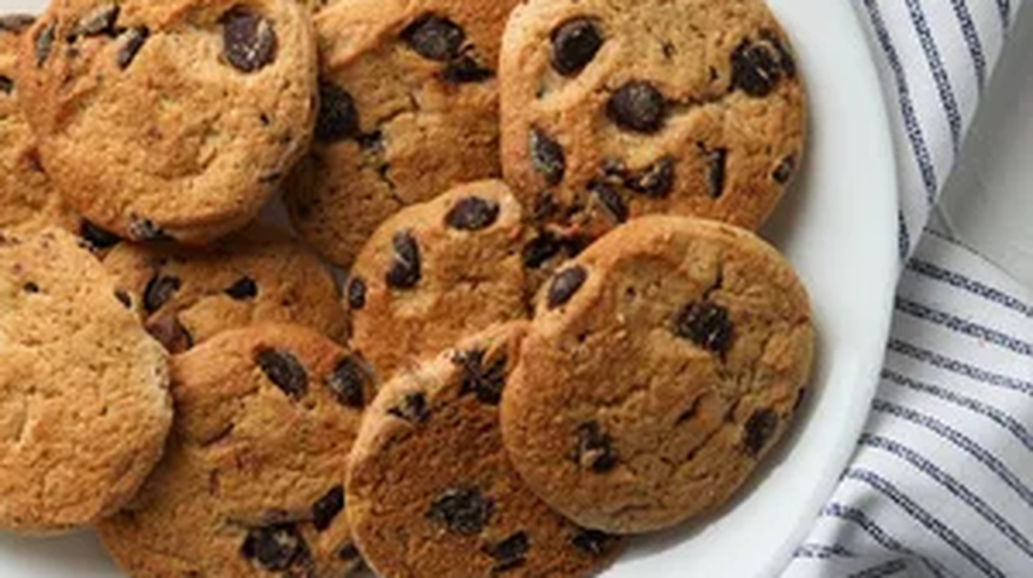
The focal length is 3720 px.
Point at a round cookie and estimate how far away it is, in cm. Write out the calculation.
Location: (659, 373)
Edges: (549, 500), (769, 249)
Apparent span = √((769 - 549)² + (500 - 249)²) = 334 px
Real span ≈ 7.2 cm
Depth = focal length × real span / apparent span = 3720 × 7.2 / 334 = 80.2 cm
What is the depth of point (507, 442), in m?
0.80
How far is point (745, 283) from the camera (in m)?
0.80
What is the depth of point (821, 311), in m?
0.81
